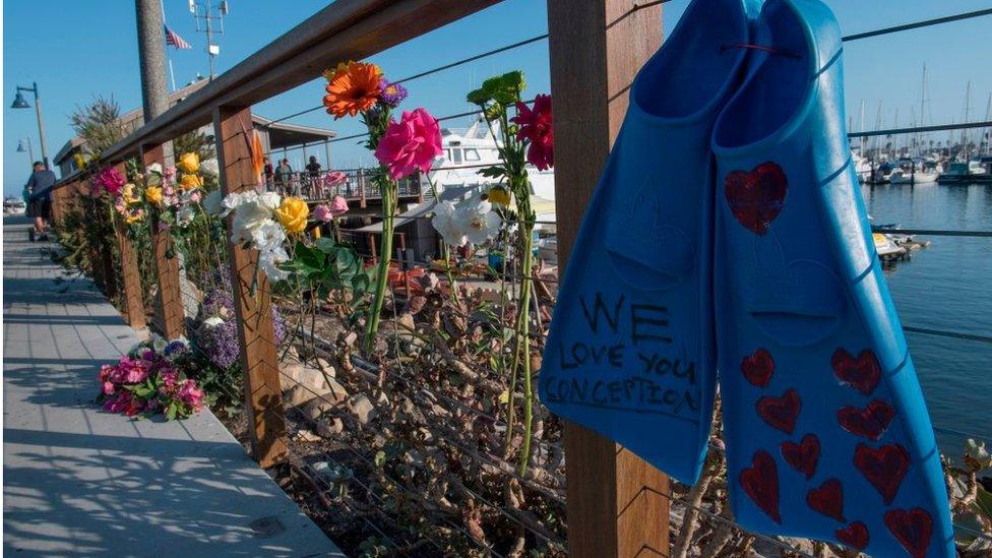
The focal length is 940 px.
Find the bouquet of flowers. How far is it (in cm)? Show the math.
Location: (149, 382)
Edges: (98, 382), (202, 390)
Apparent size = √((202 - 98)² + (390 - 382)²) = 104 px
Actual size ≈ 35.6 cm
Depth = focal length × actual size / apparent size = 940 × 35.6 / 104 = 321.8 cm
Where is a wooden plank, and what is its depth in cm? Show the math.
Location: (250, 299)
Edges: (226, 107), (271, 463)
Apparent size = √((271 - 226)² + (463 - 107)²) = 359 px
Actual size ≈ 101.0 cm
Depth = focal length × actual size / apparent size = 940 × 101.0 / 359 = 264.5 cm
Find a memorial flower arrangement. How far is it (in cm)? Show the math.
Location: (516, 187)
Edges: (507, 74), (522, 474)
Apparent size = √((522 - 507)² + (474 - 74)²) = 400 px
Actual size ≈ 72.5 cm
Depth = focal length × actual size / apparent size = 940 × 72.5 / 400 = 170.4 cm
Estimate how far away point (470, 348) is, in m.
2.118
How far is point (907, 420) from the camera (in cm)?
122.4
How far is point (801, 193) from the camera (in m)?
1.239
